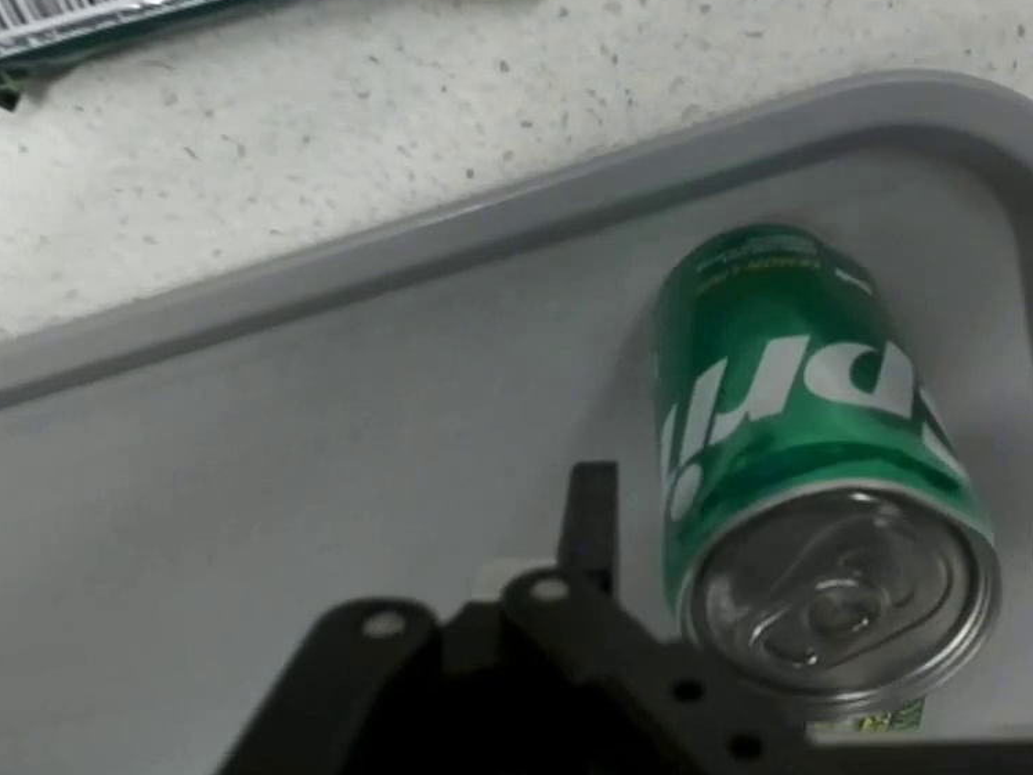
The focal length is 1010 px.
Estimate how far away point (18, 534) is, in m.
0.29
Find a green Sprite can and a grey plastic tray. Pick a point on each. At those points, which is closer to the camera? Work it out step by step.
Green Sprite can: pixel (831, 565), depth: about 16.1 cm
Grey plastic tray: pixel (68, 519), depth: about 28.6 cm
Compare the depths: 16.1 < 28.6
Closer: green Sprite can
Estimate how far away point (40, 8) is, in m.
0.20
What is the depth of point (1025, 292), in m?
0.25
